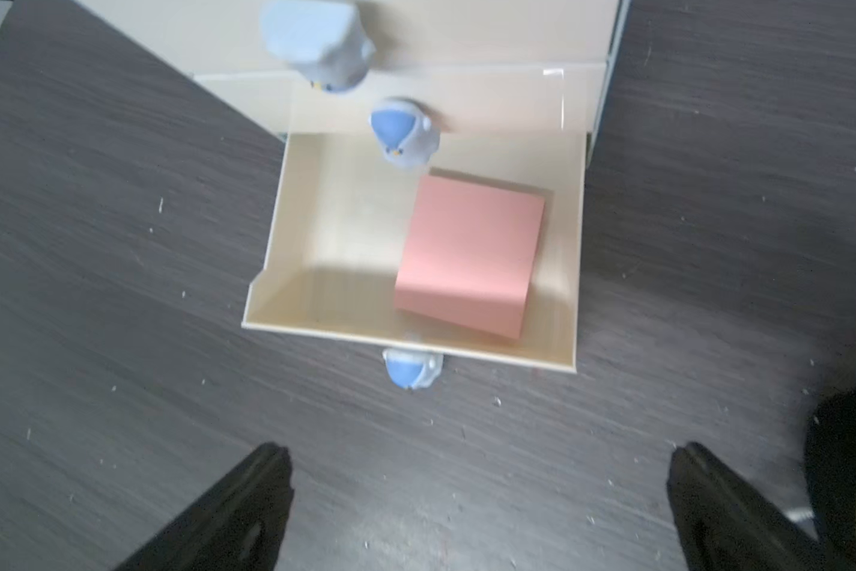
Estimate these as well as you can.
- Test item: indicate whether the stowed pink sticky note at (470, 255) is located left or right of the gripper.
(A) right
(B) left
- B
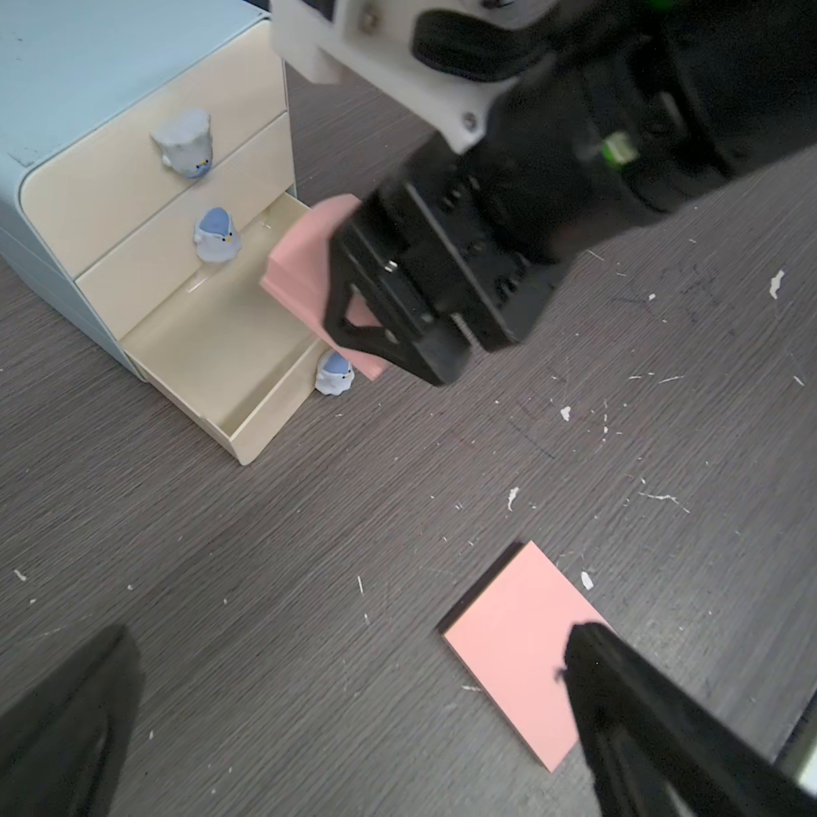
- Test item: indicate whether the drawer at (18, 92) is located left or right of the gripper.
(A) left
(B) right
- A
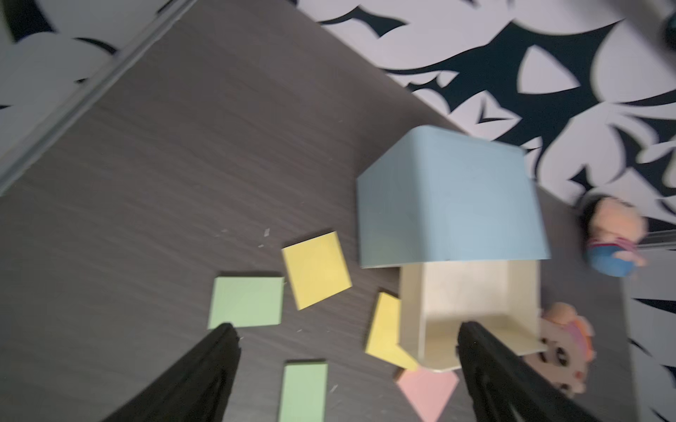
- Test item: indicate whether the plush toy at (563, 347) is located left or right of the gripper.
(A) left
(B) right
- B
